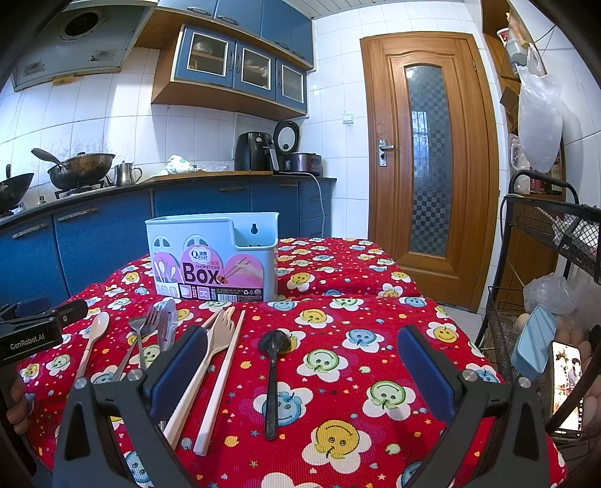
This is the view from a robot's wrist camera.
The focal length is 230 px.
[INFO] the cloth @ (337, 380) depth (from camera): 155 mm
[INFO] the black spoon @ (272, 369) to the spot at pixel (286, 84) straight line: 1744 mm
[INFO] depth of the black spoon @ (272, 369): 164 mm
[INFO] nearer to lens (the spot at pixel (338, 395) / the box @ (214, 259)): The spot at pixel (338, 395)
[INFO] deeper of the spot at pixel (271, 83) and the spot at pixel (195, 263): The spot at pixel (271, 83)
